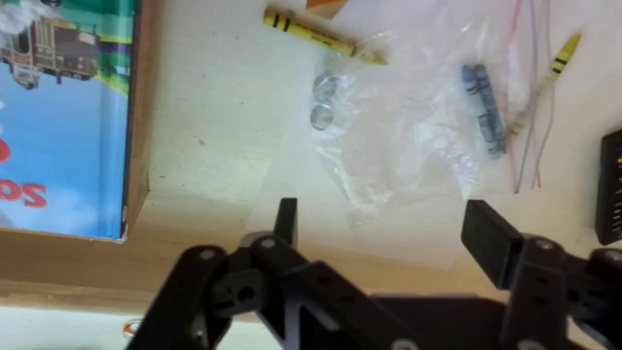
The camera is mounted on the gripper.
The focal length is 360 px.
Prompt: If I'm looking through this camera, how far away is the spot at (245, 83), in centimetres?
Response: 23.4 centimetres

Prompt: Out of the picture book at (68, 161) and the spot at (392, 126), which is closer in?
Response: the picture book at (68, 161)

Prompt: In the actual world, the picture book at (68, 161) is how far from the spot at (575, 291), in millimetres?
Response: 218 millimetres

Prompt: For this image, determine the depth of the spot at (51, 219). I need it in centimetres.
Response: 19.3 centimetres

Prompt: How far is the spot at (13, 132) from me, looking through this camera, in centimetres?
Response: 16.5 centimetres

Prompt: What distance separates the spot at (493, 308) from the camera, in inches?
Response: 3.6 inches

